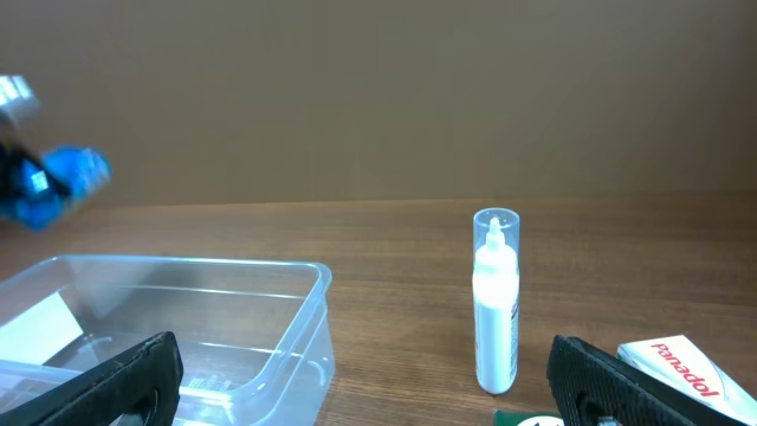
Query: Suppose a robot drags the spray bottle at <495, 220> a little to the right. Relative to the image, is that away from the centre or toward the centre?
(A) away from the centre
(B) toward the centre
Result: (A) away from the centre
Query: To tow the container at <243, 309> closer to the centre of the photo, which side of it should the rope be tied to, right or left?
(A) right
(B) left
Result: (A) right
